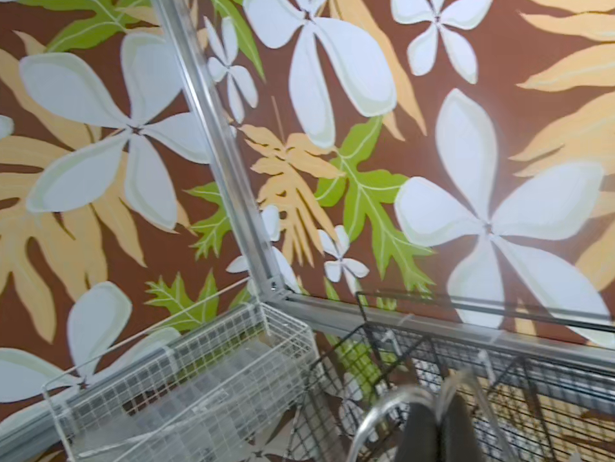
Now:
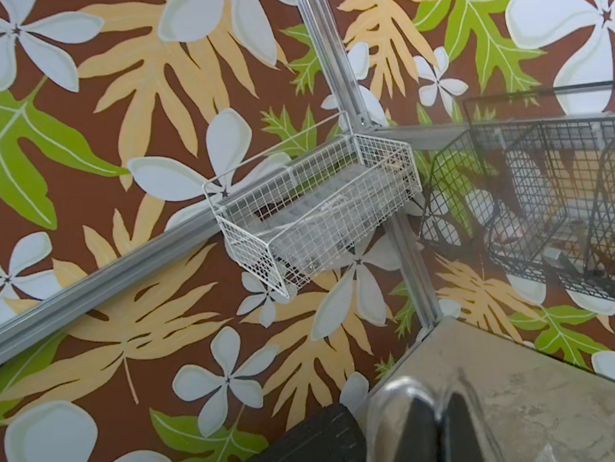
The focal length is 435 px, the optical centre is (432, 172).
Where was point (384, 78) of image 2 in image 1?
[294, 245]
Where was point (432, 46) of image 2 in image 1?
[333, 223]
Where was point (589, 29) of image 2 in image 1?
[474, 238]
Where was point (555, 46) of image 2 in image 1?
[444, 248]
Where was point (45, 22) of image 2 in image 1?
out of view
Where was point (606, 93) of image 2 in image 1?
[499, 310]
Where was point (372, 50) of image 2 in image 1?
[282, 215]
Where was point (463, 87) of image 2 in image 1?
[364, 270]
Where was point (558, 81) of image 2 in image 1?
[451, 285]
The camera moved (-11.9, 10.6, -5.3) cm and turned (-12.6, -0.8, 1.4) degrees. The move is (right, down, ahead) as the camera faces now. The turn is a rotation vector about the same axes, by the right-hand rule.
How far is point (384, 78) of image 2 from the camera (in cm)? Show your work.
In image 1: (294, 245)
Lens distortion: small
Without the rotation = (294, 245) rotated by (12.6, 0.8, -1.4) degrees = (303, 152)
Disparity in x = 303 − 384 = -81 px
Pixels from centre = 303 − 432 = -129 px
Depth = (focal length × move right − pixels from centre × move ahead) ÷ disparity = (435 × (-11.9) − (-129) × (-5.3)) ÷ (-81) = (-5176.5 − 683.7) ÷ (-81) = -5860.2 ÷ (-81) = 72.3 cm
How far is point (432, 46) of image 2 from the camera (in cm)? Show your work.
In image 1: (333, 223)
Lens distortion: small, but non-square pixels can throw off triangulation
Estimated depth ≈ 61.0 cm
